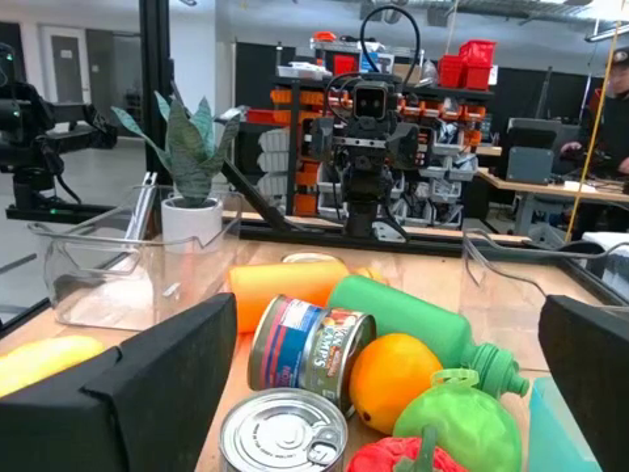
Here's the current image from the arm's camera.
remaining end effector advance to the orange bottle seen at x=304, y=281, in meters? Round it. 0.31 m
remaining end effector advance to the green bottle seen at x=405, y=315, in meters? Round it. 0.24 m
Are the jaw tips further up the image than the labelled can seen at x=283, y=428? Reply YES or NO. YES
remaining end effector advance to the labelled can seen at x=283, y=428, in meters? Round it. 0.13 m
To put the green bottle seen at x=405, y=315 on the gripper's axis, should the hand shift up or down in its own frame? down
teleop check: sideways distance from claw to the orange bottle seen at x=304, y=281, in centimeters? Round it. 5 cm left
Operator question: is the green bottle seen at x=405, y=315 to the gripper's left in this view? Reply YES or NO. NO
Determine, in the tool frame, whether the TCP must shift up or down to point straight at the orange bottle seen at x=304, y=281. down
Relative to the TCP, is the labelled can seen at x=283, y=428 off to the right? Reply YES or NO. NO
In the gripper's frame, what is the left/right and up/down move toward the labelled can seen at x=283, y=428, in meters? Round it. 0.05 m left / 0.17 m down
